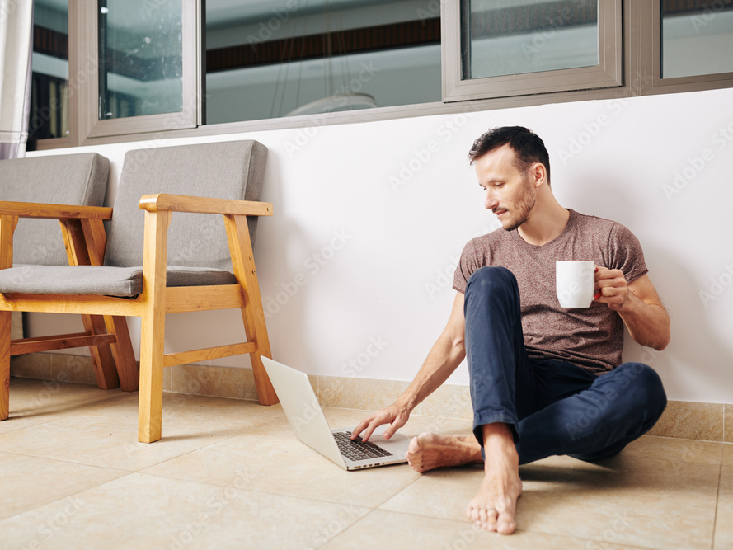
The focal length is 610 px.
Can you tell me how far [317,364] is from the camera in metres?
2.05

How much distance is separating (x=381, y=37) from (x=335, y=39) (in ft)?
1.43

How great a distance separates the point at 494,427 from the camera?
1.11 m

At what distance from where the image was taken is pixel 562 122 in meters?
1.72

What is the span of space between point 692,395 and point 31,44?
276 cm

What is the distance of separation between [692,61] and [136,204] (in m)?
2.36

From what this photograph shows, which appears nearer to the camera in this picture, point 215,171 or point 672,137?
point 672,137

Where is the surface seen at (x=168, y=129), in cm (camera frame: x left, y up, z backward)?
(77, 56, -239)

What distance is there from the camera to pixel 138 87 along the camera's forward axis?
2512mm

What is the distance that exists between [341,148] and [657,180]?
0.96m

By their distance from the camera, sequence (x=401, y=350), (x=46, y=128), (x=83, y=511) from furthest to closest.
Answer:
1. (x=46, y=128)
2. (x=401, y=350)
3. (x=83, y=511)

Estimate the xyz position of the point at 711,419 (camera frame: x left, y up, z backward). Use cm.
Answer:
(-90, -38, -157)

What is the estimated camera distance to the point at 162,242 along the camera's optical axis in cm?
161

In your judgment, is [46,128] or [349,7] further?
[349,7]

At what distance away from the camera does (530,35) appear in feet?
6.36

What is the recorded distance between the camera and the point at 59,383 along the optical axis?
242 cm

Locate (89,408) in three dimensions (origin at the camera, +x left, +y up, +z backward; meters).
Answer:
(0.89, -0.43, -1.98)

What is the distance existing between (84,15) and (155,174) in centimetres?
93

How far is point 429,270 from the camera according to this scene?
1873 mm

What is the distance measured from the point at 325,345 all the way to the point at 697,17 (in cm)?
175

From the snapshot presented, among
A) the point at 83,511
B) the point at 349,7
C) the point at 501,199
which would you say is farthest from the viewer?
the point at 349,7

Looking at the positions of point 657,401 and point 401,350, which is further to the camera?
point 401,350

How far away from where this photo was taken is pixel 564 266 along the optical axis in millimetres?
1107
